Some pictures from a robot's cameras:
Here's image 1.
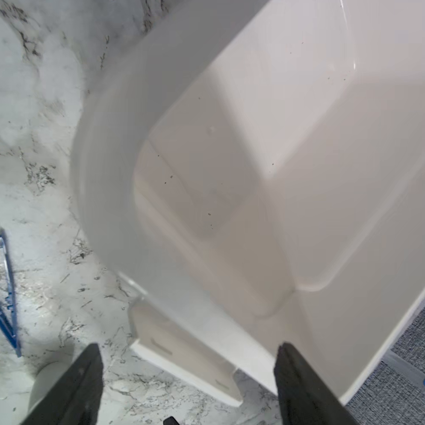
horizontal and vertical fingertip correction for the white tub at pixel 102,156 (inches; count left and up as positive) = [0.7, 2.6]
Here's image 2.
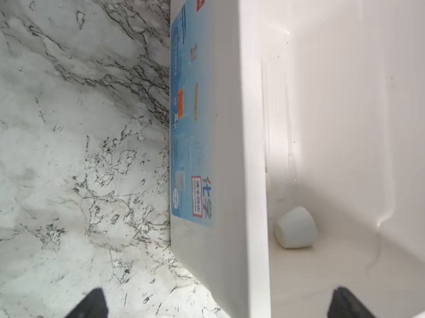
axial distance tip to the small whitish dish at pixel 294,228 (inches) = 7.7
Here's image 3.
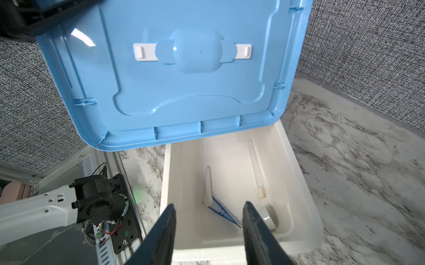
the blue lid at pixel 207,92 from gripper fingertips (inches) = 5.3
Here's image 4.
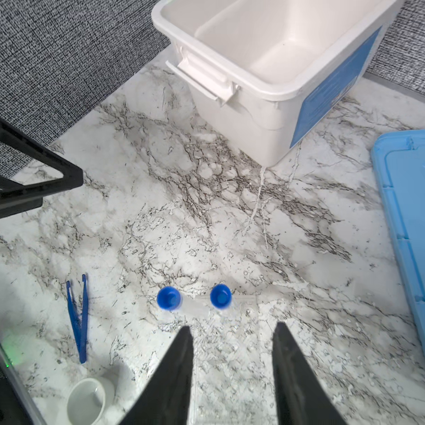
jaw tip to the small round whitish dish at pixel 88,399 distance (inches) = 11.4
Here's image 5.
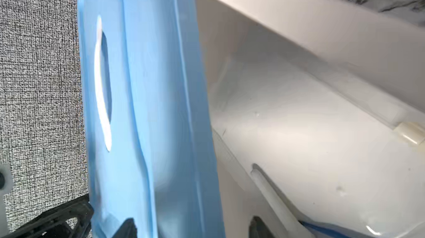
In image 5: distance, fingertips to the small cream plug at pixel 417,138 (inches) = 7.5
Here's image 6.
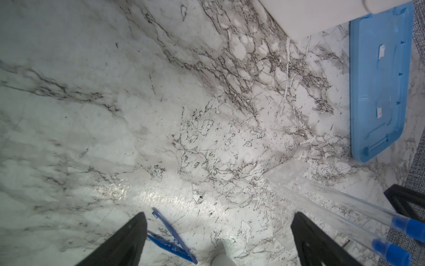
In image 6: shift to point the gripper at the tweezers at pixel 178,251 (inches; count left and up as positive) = [2.2, -5.6]
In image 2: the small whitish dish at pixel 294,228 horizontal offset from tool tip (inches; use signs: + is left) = -3.7
